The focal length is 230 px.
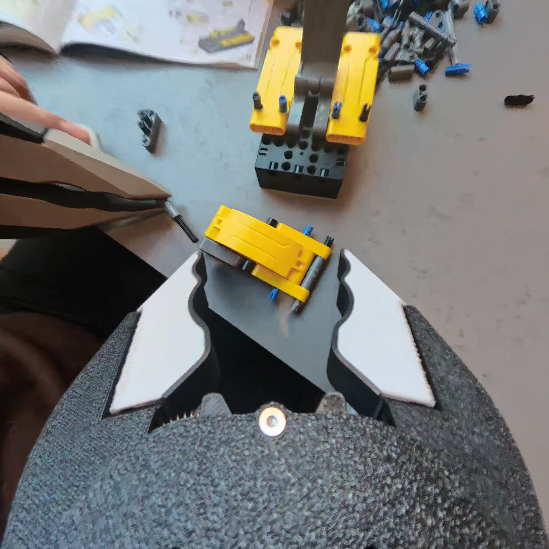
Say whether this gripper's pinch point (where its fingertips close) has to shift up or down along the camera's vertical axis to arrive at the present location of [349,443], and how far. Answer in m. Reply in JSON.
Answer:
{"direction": "down", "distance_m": 0.049}

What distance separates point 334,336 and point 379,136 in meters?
0.16

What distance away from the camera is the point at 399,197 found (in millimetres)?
161

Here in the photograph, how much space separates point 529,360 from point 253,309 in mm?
170

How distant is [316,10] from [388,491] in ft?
0.65

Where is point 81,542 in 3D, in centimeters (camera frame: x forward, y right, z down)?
(3.6, -3.1, 4.3)

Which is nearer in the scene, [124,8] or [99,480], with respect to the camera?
[99,480]

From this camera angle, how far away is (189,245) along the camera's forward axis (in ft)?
0.55

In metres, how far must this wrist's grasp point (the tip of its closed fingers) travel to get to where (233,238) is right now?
0.03

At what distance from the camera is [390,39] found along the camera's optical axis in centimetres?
17.3

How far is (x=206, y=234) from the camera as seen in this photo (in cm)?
15.2

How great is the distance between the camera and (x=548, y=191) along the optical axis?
6.00 inches

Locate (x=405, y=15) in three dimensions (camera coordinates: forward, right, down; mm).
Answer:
(180, 102, -203)

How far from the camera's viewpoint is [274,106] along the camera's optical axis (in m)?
0.14

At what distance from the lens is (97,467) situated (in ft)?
0.16

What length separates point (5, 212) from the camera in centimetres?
13.6

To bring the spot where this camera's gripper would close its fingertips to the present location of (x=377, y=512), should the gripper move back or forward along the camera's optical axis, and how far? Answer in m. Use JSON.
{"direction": "back", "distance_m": 0.113}

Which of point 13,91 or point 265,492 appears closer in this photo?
point 265,492

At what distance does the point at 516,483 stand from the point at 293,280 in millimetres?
115

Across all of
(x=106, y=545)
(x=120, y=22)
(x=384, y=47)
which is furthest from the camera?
(x=120, y=22)

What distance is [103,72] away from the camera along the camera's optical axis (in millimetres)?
200

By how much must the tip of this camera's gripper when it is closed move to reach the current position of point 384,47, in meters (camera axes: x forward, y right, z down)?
(0.020, 0.083, -0.157)

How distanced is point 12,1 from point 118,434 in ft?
1.12

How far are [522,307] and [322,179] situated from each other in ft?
0.48

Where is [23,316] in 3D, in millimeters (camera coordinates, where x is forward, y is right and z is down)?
(230, -251, 42)

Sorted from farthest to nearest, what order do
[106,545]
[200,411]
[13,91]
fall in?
[13,91], [200,411], [106,545]

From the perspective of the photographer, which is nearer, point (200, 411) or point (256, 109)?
point (200, 411)
